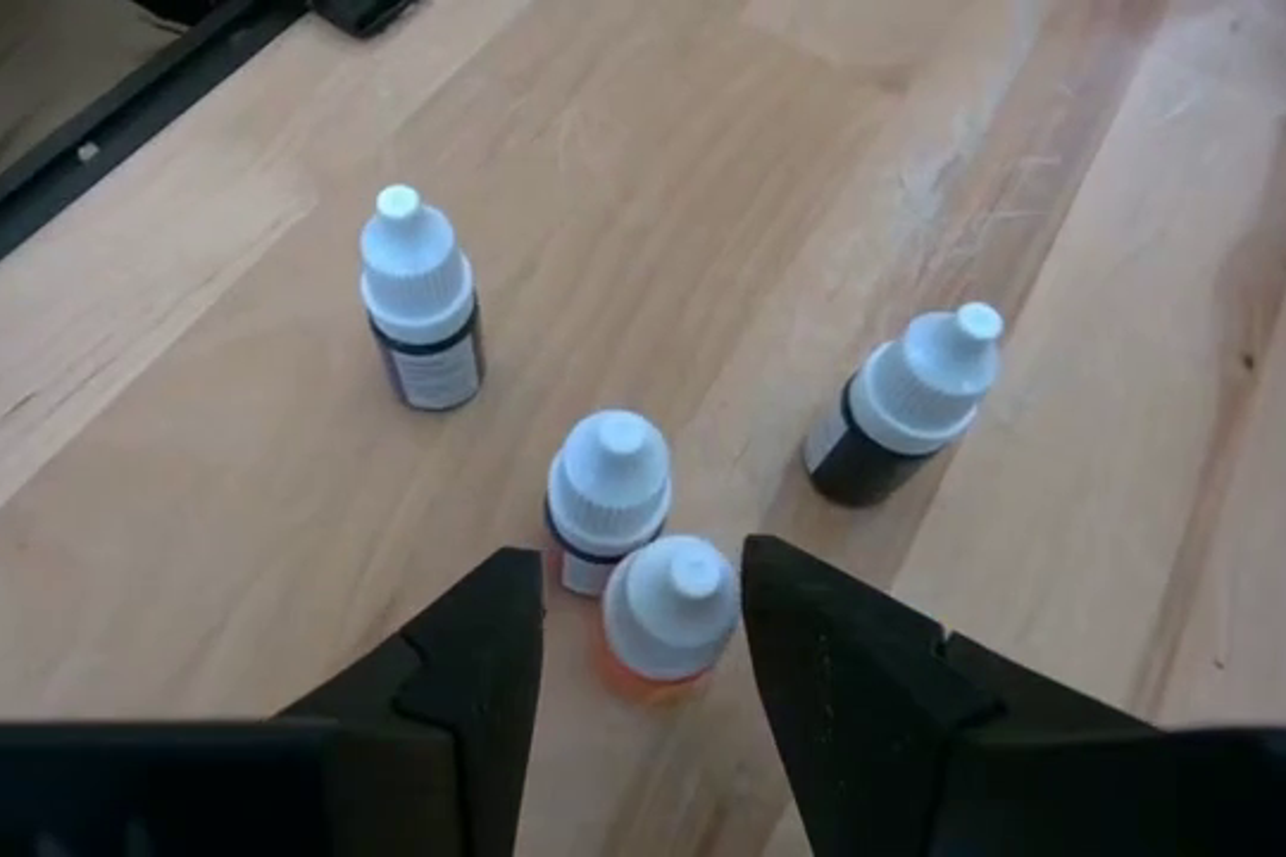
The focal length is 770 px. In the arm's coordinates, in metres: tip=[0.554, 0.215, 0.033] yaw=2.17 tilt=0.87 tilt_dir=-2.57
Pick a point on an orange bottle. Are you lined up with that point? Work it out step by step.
Orange bottle: at (665, 612)
Going straight down, the gripper lands at: (646, 562)
Offset right in the image ≈ 0.000 m
Offset up in the image ≈ -0.010 m
Image right, in the arm's axes = (cos(yaw), sin(yaw)) = (cos(2.17), sin(2.17)) = (-0.564, 0.826)
Image up, in the arm's axes = (-sin(yaw), cos(yaw)) = (-0.826, -0.564)
Move = offset right × image right + offset up × image up = 0.000 × (-0.564, 0.826) + (-0.010) × (-0.826, -0.564) = (0.008, 0.006) m
New position = tip + move = (0.554, 0.215) + (0.008, 0.006) = (0.562, 0.221) m
Length of the move = √(0.008² + 0.006²) = 0.010 m
Lined up (within 0.02 m)? 0.010 < 0.02, so yes
